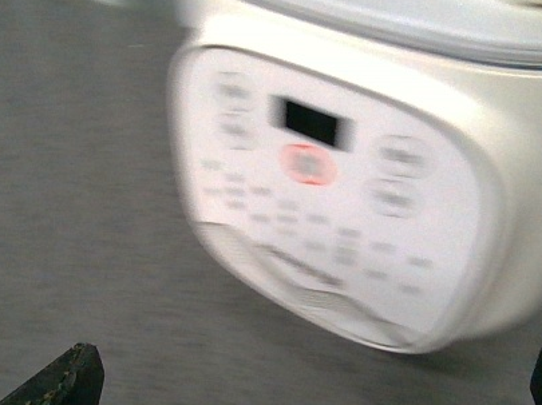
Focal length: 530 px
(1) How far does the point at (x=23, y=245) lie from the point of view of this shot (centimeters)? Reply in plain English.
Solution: The camera's distance to the point at (x=23, y=245) comes out to 33.6 cm.
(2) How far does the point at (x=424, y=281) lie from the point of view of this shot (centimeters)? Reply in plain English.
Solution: The camera's distance to the point at (x=424, y=281) comes out to 21.0 cm.
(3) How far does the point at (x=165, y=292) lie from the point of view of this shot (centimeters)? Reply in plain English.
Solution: The camera's distance to the point at (x=165, y=292) comes out to 30.7 cm.
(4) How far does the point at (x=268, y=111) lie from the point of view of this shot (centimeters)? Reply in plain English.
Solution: The camera's distance to the point at (x=268, y=111) comes out to 20.8 cm.
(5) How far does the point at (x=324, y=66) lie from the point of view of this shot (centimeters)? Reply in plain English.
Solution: The camera's distance to the point at (x=324, y=66) comes out to 18.4 cm.
